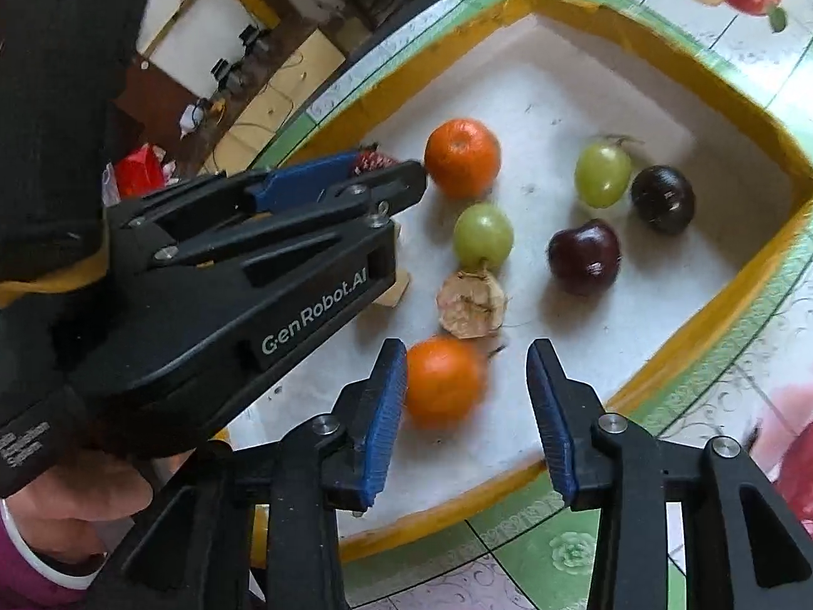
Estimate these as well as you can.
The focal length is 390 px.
From the camera's angle, does the orange at pixel (462,157) head right if it's pushed away from the green grape at pixel (601,168)?

no

Would it be wrong to deny that the orange at pixel (462,157) is to the right of the green grape at pixel (601,168), from the camera's perspective?

no

